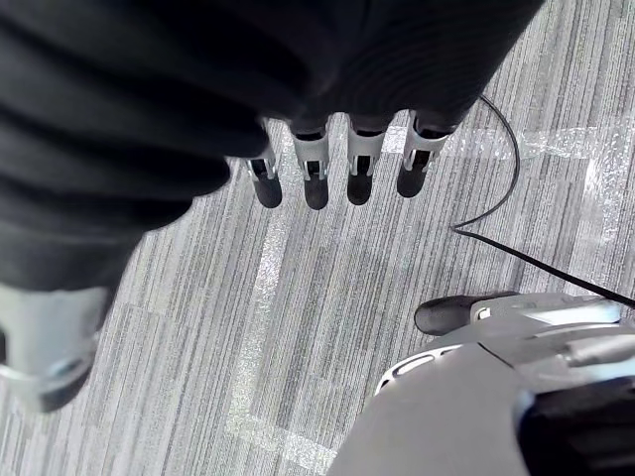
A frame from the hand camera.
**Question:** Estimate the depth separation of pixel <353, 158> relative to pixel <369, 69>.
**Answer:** ~9.1 cm

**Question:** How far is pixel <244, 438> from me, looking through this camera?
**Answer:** ~65.3 cm

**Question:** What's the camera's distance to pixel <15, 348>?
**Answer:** ~7.2 cm

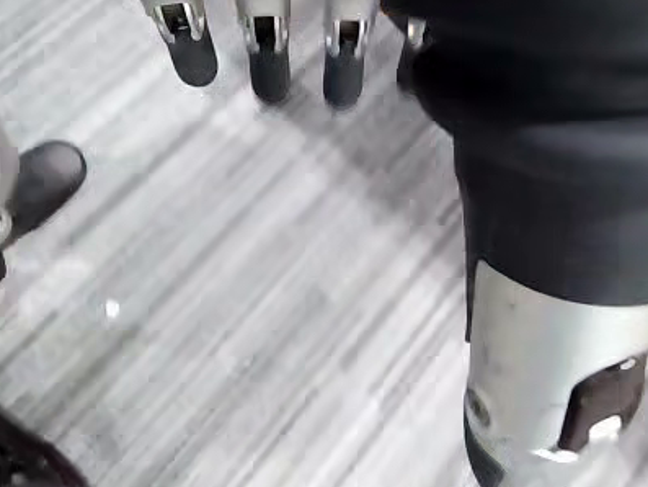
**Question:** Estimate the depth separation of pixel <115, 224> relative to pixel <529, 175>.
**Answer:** ~51.1 cm

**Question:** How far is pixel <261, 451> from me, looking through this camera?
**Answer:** ~60.3 cm

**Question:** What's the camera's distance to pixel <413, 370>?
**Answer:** ~65.1 cm

